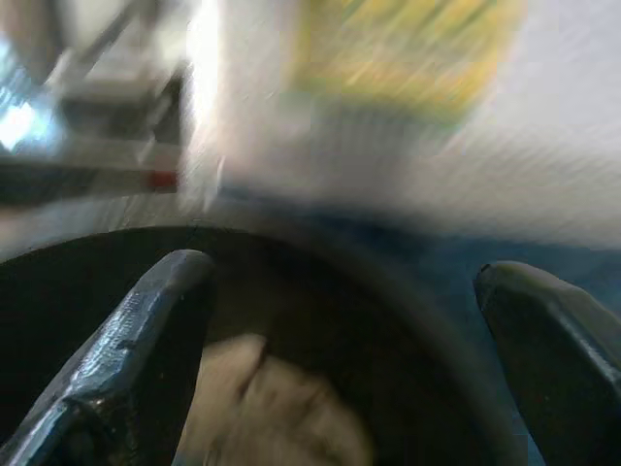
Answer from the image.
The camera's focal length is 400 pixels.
Query: How much distance separates the camera from point (x=151, y=337)?
Result: 65 millimeters
Query: From the camera, how far is point (x=534, y=322)?
Result: 77 millimeters
Query: Point (x=529, y=93) closer than point (x=559, y=212)? Answer yes or no.
Result: yes
Query: What depth would a depth sensor at the camera report for point (x=197, y=368)?
Result: 86 millimeters
Query: Need the farther of point (x=227, y=19) and point (x=529, y=303) from the camera.
Result: point (x=227, y=19)
Query: What's the distance between point (x=197, y=368) and point (x=529, y=303)?
Result: 70 millimeters
